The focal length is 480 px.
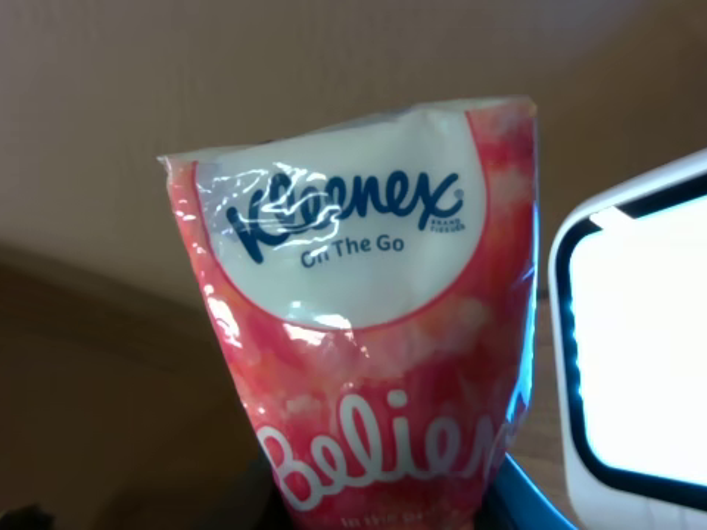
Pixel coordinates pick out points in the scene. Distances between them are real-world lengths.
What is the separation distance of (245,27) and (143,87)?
3.83 inches

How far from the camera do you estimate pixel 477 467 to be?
68mm

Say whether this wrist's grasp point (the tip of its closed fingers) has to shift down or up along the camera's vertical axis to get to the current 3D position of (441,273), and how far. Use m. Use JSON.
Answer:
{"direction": "up", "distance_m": 0.034}

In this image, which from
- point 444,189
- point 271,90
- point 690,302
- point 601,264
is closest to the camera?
point 444,189

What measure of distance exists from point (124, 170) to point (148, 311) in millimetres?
510

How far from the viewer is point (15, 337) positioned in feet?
2.57

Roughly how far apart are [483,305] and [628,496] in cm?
11.2

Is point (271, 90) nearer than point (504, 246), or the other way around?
point (504, 246)

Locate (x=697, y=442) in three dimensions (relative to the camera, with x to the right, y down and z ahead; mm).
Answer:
(89, 46, 117)

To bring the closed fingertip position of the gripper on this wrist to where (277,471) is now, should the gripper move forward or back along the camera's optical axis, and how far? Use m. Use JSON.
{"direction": "back", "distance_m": 0.027}

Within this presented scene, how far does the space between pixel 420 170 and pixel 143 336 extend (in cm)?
87.1

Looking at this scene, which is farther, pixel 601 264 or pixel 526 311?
pixel 601 264

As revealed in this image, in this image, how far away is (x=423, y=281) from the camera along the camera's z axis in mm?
63

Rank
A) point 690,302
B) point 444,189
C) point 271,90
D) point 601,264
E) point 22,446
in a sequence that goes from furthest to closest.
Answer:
1. point 22,446
2. point 271,90
3. point 601,264
4. point 690,302
5. point 444,189

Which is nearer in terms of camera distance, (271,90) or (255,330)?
(255,330)

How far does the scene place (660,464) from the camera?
0.13 meters

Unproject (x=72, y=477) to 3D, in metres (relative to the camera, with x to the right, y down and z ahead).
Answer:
(-0.434, 0.330, 0.764)

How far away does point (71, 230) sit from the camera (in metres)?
0.61

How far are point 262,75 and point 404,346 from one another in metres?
0.21

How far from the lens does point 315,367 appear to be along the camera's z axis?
0.212 feet

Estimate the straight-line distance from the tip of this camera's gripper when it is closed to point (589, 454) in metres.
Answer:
0.09

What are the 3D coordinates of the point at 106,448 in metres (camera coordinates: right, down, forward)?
(-0.395, 0.295, 0.788)

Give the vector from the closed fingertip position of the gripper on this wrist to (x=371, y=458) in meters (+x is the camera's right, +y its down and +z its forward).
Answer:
(-0.003, -0.008, -0.030)

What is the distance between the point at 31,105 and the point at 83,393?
1.944 ft

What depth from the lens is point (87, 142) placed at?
371mm

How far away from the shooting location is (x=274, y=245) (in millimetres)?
65

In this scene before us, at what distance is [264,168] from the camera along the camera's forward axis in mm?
64
